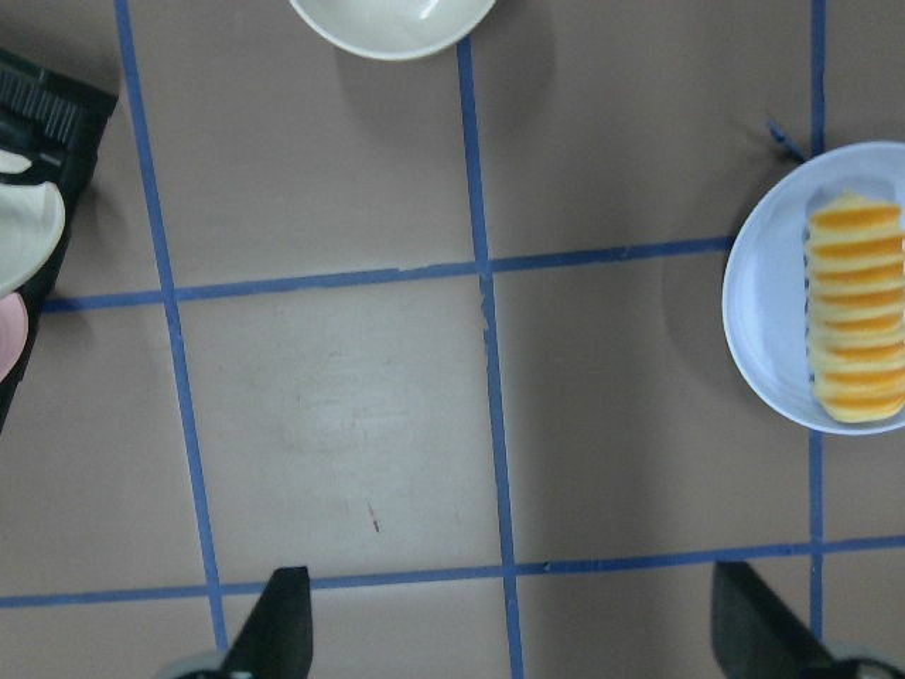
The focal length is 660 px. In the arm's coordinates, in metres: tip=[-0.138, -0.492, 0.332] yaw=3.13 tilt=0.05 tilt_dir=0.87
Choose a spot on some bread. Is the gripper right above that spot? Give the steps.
Bread: at (853, 248)
Where the gripper would land: (490, 349)
Offset right in the image ≈ 0.242 m
Offset up in the image ≈ 0.072 m
Image right, in the arm's axes = (cos(yaw), sin(yaw)) = (cos(3.13), sin(3.13)) = (-1.000, 0.012)
Image up, in the arm's axes = (-sin(yaw), cos(yaw)) = (-0.012, -1.000)
Move = offset right × image right + offset up × image up = 0.242 × (-1.000, 0.012) + 0.072 × (-0.012, -1.000) = (-0.243, -0.069) m
New position = tip + move = (-0.138, -0.492) + (-0.243, -0.069) = (-0.381, -0.561) m
Length of the move = √((-0.243)² + (-0.069)²) = 0.253 m
Lined up (within 0.02 m)? 0.253 ≥ 0.02, so no
